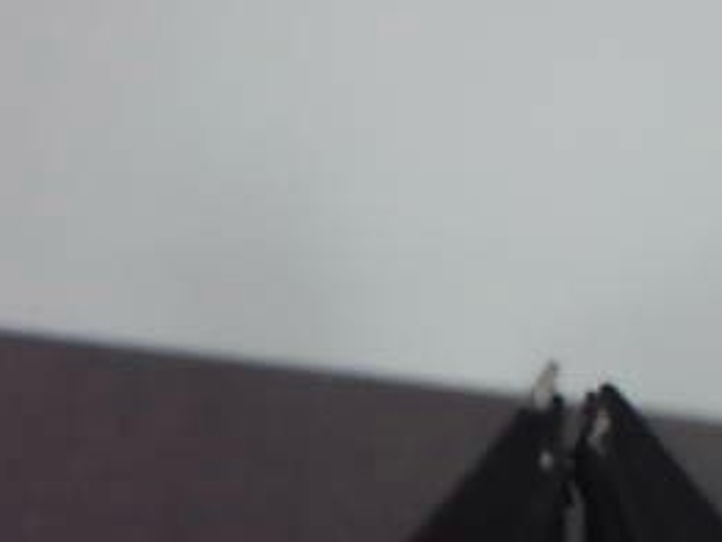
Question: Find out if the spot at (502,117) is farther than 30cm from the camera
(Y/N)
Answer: Y.

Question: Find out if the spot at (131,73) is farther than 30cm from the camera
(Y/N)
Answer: Y.

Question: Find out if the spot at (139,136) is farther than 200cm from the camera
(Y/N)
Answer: N.

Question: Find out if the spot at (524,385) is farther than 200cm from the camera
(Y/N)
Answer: N.

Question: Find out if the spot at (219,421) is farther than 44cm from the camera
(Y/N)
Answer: Y.

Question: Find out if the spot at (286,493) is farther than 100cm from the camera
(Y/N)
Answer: N.

